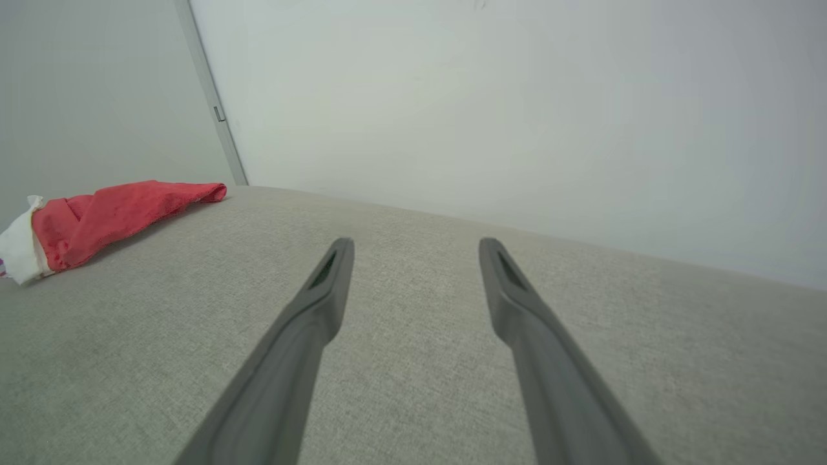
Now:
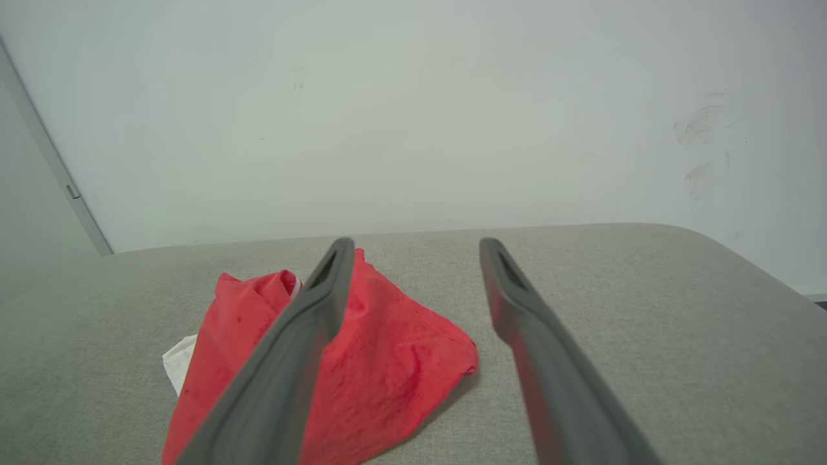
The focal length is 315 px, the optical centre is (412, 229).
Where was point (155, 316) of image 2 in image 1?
[250, 293]
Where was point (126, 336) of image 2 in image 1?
[210, 314]
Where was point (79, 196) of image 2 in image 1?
[224, 120]
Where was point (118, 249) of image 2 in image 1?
[252, 181]
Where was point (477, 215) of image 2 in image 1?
[704, 238]
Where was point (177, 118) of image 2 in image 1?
[325, 43]
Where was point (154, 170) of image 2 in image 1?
[293, 103]
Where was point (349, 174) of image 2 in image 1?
[517, 141]
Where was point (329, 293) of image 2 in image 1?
on the gripper
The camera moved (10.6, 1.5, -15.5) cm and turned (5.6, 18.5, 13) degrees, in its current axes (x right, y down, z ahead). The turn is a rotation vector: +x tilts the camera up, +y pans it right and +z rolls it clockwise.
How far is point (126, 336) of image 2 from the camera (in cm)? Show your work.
Match in image 1: (210, 314)
Lens distortion: too large to triangulate
Depth by eye ~ 33.6 cm
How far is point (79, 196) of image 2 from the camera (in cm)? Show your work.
Match in image 1: (224, 120)
Lens distortion: too large to triangulate
Depth by eye ~ 76.9 cm
